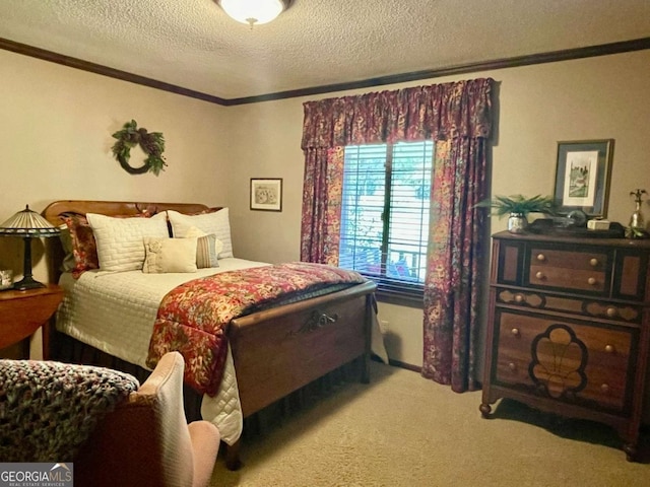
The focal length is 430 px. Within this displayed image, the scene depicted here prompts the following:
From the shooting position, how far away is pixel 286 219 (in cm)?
413

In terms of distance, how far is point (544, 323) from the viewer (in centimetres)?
251

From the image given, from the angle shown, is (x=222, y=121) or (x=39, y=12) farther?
(x=222, y=121)

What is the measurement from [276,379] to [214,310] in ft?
1.86

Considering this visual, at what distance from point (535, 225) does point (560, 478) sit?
1.38 metres

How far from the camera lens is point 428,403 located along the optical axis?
290 centimetres

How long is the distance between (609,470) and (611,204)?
1518 mm

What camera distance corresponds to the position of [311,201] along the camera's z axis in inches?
150

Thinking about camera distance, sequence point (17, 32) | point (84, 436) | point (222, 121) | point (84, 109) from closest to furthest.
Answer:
point (84, 436), point (17, 32), point (84, 109), point (222, 121)

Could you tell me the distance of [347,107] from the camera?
11.8 ft

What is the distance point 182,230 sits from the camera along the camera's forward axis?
345 cm

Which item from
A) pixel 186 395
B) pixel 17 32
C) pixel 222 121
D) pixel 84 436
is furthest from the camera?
pixel 222 121

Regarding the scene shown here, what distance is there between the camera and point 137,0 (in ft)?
7.40

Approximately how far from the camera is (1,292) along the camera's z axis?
2.69 metres

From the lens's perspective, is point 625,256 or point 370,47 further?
point 370,47

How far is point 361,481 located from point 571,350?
4.55ft

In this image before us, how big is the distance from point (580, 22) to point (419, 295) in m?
2.03

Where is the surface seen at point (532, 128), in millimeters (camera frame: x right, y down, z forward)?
(1406, -780, 2912)

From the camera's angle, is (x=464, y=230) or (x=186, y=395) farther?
(x=464, y=230)

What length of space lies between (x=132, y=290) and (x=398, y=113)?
229 centimetres

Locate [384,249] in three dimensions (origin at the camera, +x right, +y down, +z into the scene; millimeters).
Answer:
(498, 47, 3607)

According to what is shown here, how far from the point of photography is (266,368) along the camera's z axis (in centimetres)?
230

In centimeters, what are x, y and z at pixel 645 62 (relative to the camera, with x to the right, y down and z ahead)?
(190, -107, 255)
